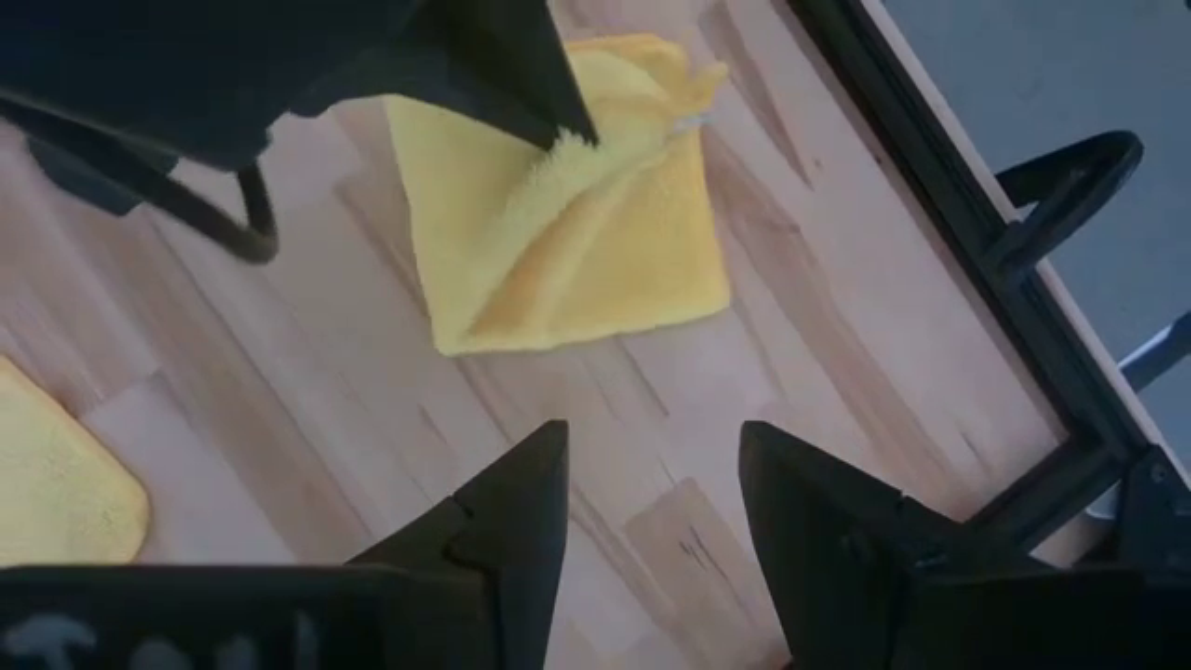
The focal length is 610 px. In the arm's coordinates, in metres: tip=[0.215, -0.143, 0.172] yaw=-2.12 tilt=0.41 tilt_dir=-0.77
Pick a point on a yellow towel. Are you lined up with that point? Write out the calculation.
Yellow towel: pixel (71, 495)
Where the gripper would land: (582, 393)
Gap right in the picture ≈ -0.230 m
Gap up in the picture ≈ -0.047 m
Picture right, in the arm's axes = (cos(yaw), sin(yaw)) = (cos(-2.12), sin(-2.12)) = (-0.522, -0.853)
Picture up, in the arm's axes = (-sin(yaw), cos(yaw)) = (0.853, -0.522)
Move = gap right × picture right + gap up × picture up = -0.230 × (-0.522, -0.853) + (-0.047) × (0.853, -0.522) = (0.080, 0.221) m
New position = tip + move = (0.215, -0.143) + (0.080, 0.221) = (0.295, 0.078) m
Length of the move = √(0.080² + 0.221²) = 0.235 m
Lined up (within 0.02 m)? 0.235 ≥ 0.02, so no
